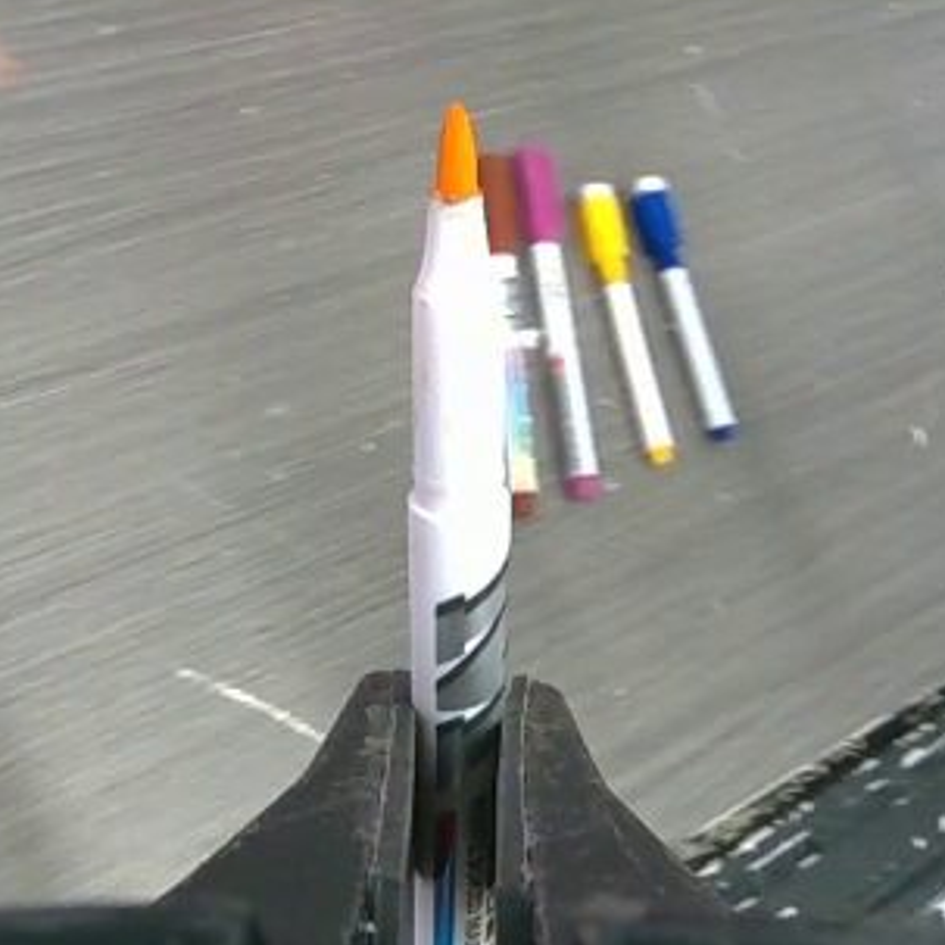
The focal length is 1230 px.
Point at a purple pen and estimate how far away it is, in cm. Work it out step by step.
Position in the image: (544, 216)
Edge pixels: (532, 146), (582, 501)
Apparent size = sqrt((582 - 532)^2 + (501 - 146)^2) = 359 px
Real size ≈ 14.2 cm
Depth = focal length * real size / apparent size = 1230 * 14.2 / 359 = 48.7 cm
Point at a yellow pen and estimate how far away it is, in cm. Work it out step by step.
Position in the image: (606, 244)
Edge pixels: (594, 182), (654, 462)
Apparent size = sqrt((654 - 594)^2 + (462 - 182)^2) = 286 px
Real size ≈ 11.3 cm
Depth = focal length * real size / apparent size = 1230 * 11.3 / 286 = 48.6 cm
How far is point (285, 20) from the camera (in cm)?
45.2
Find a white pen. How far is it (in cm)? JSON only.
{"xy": [460, 503], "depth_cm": 11.5}
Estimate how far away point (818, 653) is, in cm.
47.9
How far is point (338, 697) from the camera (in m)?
0.399
